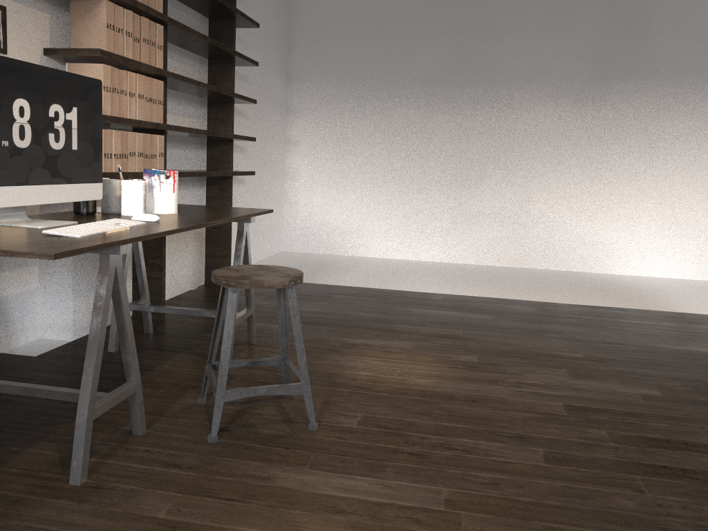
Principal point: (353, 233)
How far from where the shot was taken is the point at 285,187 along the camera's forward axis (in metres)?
6.18

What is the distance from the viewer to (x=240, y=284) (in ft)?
6.49

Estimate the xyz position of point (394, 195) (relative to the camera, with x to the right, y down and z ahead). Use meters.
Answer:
(0.40, -0.37, 5.98)

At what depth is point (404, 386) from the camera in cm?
253

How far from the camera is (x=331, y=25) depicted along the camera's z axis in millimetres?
5927

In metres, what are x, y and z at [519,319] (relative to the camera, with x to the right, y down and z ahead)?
(1.02, 0.53, 3.76)

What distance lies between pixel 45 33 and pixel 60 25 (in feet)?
0.37

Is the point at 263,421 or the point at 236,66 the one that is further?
the point at 236,66

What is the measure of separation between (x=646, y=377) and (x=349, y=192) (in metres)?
3.72

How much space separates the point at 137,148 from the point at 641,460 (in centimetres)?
247

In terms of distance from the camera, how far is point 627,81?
5.49 meters

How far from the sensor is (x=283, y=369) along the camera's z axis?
2368 mm

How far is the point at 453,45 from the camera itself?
5.74 m

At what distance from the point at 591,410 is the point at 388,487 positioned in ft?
3.38

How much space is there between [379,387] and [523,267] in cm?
366

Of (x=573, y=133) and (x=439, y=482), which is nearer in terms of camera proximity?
(x=439, y=482)

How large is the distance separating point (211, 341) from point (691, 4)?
5.23 metres

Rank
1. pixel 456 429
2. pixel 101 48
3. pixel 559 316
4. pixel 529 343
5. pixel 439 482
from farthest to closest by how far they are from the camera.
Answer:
pixel 559 316 > pixel 529 343 > pixel 101 48 > pixel 456 429 > pixel 439 482

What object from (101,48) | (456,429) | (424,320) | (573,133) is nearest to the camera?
(456,429)

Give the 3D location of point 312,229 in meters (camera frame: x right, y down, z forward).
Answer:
(-0.42, -0.04, 6.17)

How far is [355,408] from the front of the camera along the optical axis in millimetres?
2273

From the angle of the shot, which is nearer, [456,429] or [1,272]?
[456,429]

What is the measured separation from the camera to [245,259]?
113 inches
